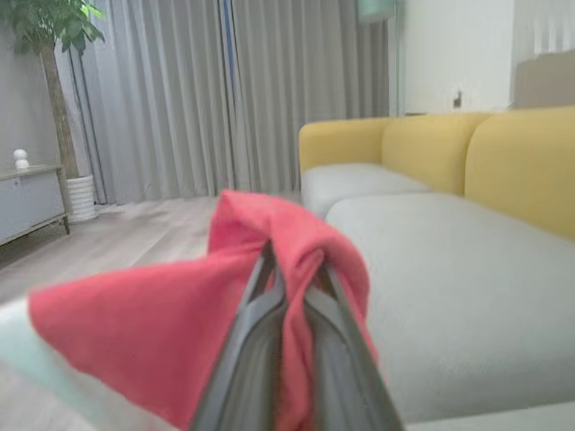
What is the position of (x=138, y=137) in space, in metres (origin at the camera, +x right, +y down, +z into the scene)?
(-1.399, -0.732, 3.418)

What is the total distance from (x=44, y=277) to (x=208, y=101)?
2149 millimetres

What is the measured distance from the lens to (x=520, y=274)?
691mm

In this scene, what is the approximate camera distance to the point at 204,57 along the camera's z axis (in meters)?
3.287

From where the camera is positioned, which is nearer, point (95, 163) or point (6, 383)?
point (6, 383)

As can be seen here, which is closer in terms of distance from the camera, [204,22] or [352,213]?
[352,213]

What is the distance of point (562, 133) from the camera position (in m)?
0.997

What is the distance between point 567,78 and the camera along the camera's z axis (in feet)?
4.325

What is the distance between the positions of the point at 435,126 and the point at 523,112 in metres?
0.542

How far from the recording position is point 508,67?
163.1 centimetres

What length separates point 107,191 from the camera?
11.528ft

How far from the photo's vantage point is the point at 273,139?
3.475 meters

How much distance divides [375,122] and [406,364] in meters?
2.319

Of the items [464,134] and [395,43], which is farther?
[395,43]

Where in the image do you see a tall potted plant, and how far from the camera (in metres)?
(38,1), 2.395 metres

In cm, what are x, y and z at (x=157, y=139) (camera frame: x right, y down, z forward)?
(-122.1, -72.1, 343.3)

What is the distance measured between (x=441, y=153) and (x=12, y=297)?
2.037 metres

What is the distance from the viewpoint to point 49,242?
237.2 centimetres
